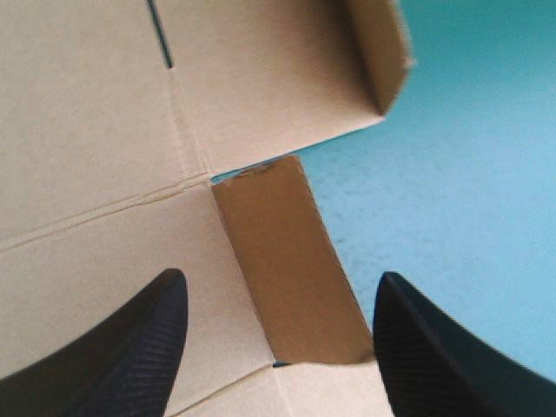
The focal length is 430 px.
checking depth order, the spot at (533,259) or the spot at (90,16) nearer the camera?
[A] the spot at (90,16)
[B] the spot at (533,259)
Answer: [A] the spot at (90,16)
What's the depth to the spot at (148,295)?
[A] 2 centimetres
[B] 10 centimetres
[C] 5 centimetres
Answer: [B] 10 centimetres
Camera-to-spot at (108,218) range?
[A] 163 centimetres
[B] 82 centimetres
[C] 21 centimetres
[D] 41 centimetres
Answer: [C] 21 centimetres
